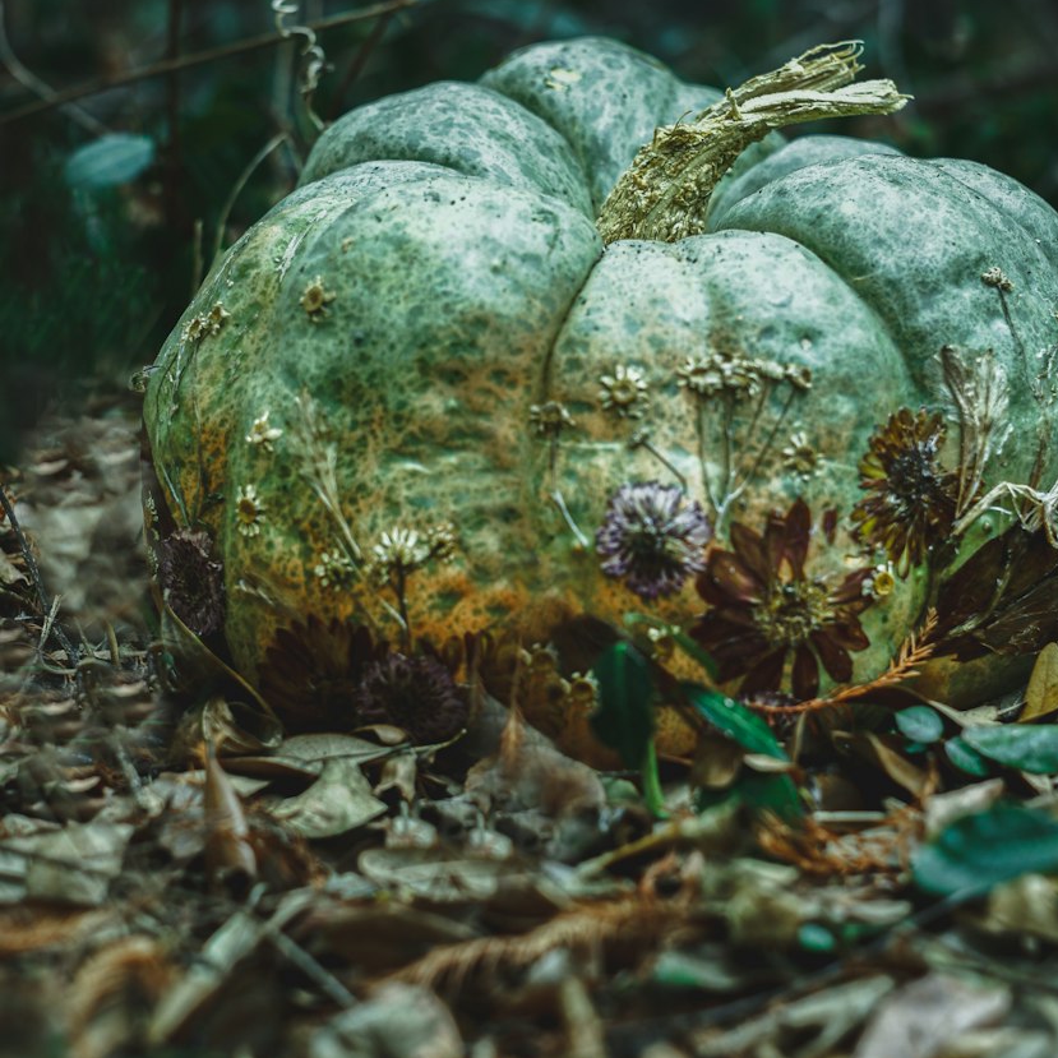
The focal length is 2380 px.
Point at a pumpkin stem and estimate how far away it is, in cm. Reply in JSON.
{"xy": [731, 133], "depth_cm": 82.7}
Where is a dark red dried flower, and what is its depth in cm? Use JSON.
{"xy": [779, 609], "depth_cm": 73.3}
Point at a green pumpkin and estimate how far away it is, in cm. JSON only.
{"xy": [643, 391], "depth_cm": 74.3}
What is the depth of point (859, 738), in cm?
74.6
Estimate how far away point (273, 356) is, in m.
0.77
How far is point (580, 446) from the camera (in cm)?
74.4
